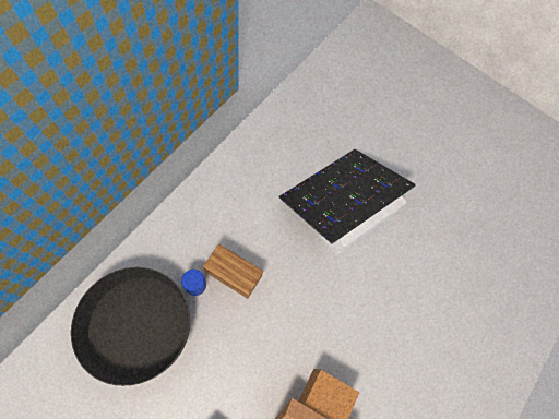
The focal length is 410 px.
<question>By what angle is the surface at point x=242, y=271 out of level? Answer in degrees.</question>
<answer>about 0°</answer>
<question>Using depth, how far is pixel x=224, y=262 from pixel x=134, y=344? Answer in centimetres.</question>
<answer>about 16.3cm</answer>
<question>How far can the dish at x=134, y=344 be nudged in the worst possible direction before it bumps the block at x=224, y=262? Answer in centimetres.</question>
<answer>about 4.1cm</answer>
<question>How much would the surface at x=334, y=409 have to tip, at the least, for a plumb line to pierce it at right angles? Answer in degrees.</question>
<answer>about 0°</answer>
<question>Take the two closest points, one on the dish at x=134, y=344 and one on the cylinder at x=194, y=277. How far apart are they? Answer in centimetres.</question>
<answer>about 0.5cm</answer>
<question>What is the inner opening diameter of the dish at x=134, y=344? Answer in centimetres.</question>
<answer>about 14.3cm</answer>
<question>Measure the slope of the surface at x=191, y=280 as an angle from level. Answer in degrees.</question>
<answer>about 0°</answer>
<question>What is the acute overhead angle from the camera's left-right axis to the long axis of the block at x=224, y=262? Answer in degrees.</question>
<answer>about 31°</answer>
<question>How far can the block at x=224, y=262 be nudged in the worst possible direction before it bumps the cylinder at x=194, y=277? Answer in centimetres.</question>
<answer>about 0.7cm</answer>
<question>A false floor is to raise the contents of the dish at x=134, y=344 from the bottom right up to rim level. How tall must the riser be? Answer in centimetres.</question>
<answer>about 4.7cm</answer>
